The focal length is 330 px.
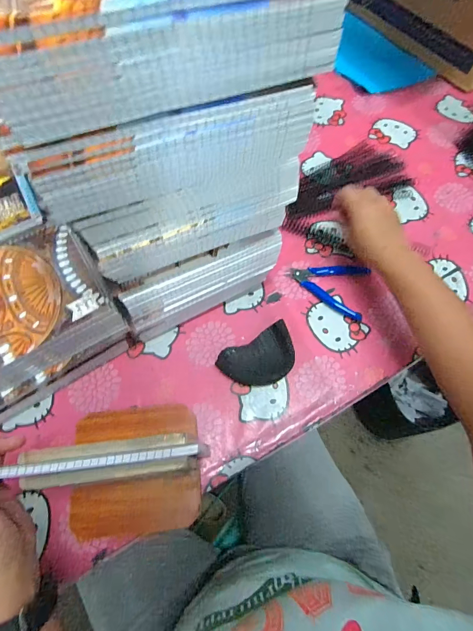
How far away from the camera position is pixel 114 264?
30.0 centimetres

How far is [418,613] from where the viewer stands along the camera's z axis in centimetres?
21.3

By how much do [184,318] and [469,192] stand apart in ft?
1.707

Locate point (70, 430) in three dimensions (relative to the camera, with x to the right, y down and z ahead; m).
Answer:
(-0.208, 0.144, 0.419)

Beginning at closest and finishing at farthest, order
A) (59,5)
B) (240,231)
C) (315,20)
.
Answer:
(59,5)
(315,20)
(240,231)

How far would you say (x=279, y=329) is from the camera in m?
0.449

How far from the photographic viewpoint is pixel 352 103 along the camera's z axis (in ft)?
2.151

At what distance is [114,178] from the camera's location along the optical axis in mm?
228

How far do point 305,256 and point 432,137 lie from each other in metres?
0.362

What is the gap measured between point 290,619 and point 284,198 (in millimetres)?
347

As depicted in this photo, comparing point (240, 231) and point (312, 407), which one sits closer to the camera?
point (240, 231)

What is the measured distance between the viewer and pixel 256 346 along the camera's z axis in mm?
449

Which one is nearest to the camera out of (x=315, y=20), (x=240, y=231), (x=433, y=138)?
(x=315, y=20)

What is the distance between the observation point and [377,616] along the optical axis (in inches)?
8.72

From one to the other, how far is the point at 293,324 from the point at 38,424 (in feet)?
1.170

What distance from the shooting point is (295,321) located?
475 mm

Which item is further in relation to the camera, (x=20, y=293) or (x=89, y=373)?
(x=89, y=373)

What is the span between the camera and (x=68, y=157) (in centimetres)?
21.0

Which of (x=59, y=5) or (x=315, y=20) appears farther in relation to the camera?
(x=315, y=20)

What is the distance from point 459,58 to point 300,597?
888 mm

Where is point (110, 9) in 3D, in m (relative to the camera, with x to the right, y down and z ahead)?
(-0.061, -0.148, 0.162)

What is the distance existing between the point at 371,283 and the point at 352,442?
3.047 feet

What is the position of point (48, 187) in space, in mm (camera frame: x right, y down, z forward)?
(-123, -83, 218)
